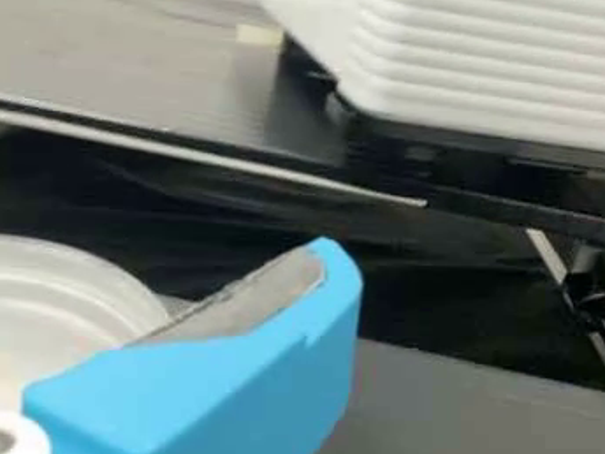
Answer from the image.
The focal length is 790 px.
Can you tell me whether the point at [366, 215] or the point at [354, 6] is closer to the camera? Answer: point at [354, 6]
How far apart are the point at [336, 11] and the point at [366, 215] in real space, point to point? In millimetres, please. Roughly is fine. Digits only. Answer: 428
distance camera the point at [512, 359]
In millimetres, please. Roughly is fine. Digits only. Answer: 594
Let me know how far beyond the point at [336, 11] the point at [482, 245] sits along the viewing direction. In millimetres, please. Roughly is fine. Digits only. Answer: 398
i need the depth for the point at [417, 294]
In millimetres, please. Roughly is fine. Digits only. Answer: 663
